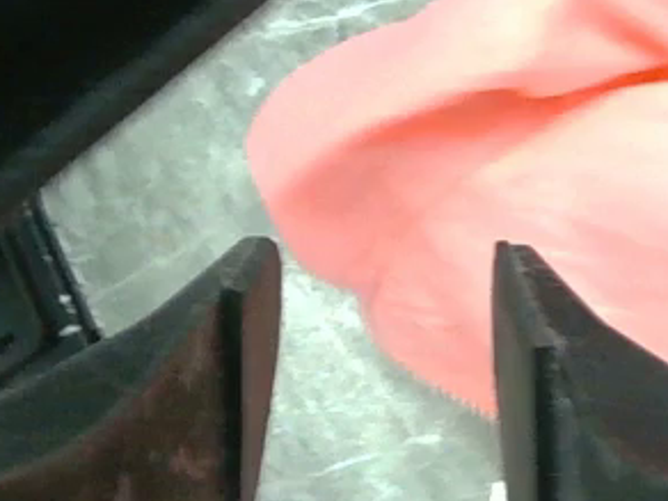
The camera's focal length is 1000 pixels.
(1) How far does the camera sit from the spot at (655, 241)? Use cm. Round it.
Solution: Maybe 23 centimeters.
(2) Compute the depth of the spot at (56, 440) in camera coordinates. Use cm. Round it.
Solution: Close to 8 centimeters.
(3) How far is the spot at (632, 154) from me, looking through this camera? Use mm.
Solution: About 237 millimeters.
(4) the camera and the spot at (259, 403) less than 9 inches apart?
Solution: Yes
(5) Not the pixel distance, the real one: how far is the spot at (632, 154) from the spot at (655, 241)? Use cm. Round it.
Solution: Estimated: 2 centimeters.
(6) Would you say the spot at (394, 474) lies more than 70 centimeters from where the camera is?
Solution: No
